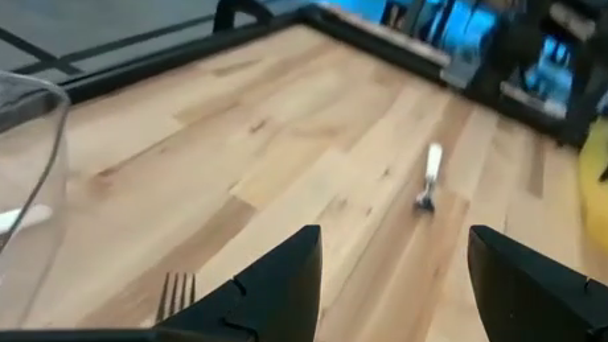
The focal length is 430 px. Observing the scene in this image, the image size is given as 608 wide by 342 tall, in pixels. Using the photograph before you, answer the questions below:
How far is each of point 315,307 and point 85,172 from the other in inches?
14.06

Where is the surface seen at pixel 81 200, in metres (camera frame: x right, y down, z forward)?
(-0.179, 0.024, 0.371)

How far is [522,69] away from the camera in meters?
0.670

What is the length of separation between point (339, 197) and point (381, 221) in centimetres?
5.0

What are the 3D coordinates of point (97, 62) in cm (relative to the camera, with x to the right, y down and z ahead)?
(-90.3, -48.0, 200.4)

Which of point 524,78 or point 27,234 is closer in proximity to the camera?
point 27,234

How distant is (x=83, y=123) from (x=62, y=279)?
187 mm

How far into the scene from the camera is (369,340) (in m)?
0.319

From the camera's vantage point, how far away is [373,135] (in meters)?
0.550

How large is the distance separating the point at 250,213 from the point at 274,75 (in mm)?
277

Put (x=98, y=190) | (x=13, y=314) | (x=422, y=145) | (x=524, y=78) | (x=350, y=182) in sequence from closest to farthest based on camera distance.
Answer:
1. (x=13, y=314)
2. (x=98, y=190)
3. (x=350, y=182)
4. (x=422, y=145)
5. (x=524, y=78)

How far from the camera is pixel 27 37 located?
205.5cm

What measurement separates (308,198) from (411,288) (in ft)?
0.434

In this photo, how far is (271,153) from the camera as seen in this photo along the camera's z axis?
47.3cm

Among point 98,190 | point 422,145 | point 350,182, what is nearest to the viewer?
point 98,190

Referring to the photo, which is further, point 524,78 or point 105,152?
point 524,78

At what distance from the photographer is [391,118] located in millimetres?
600

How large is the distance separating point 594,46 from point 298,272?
298 mm

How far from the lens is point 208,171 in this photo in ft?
1.411

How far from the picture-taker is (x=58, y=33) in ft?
7.048

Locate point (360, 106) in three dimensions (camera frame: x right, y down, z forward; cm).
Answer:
(8.1, -9.2, 60.3)

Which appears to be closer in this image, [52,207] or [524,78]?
[52,207]

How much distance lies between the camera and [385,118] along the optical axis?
1.952 ft
